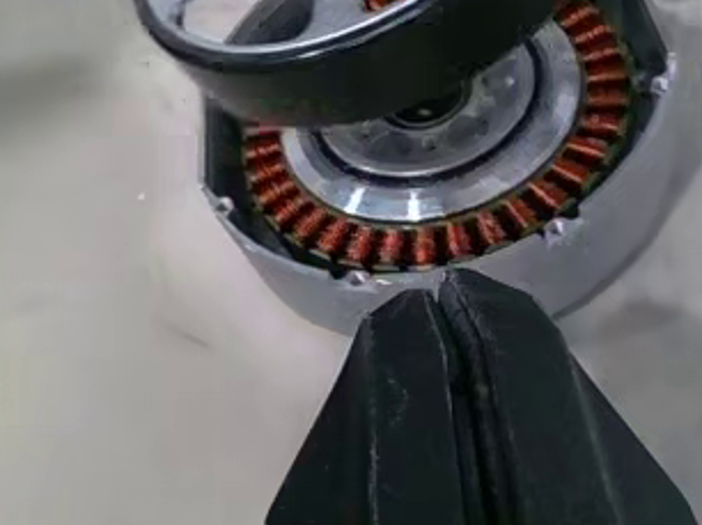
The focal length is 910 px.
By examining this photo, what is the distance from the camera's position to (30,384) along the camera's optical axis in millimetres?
186

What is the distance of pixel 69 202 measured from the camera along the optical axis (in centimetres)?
21.0

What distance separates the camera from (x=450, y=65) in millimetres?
116

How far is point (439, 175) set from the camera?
145mm

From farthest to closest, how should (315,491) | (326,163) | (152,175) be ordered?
1. (152,175)
2. (326,163)
3. (315,491)

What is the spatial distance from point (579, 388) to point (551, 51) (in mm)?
91

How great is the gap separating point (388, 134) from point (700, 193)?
5.4 centimetres

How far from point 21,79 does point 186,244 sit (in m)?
0.08

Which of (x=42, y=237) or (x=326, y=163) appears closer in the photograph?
(x=326, y=163)

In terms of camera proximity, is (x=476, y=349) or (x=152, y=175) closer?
(x=476, y=349)

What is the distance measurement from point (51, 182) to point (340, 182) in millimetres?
95

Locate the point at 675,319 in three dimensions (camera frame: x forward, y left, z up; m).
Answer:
(0.143, -0.051, -0.009)

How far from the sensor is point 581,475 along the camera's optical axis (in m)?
0.06

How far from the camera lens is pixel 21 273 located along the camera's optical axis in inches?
7.99

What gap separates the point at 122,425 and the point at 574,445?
0.408 feet

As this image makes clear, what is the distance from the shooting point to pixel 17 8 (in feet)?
0.85

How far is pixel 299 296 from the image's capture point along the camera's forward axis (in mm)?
152

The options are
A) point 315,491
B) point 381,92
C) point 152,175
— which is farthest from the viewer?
point 152,175

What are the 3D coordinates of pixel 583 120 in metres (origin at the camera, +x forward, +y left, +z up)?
(0.144, -0.037, 0.023)

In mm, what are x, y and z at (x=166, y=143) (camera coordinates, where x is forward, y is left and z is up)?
(209, 43, 28)

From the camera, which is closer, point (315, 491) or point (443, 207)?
point (315, 491)

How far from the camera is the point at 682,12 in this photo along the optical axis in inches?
6.91

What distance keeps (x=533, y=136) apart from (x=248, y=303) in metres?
0.07
